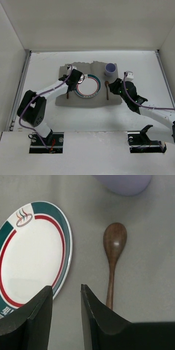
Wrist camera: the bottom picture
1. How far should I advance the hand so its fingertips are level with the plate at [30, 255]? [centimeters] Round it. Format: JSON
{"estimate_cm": 15}
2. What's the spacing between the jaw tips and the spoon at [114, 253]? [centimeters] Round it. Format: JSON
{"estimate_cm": 13}
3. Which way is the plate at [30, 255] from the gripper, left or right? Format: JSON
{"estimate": "left"}
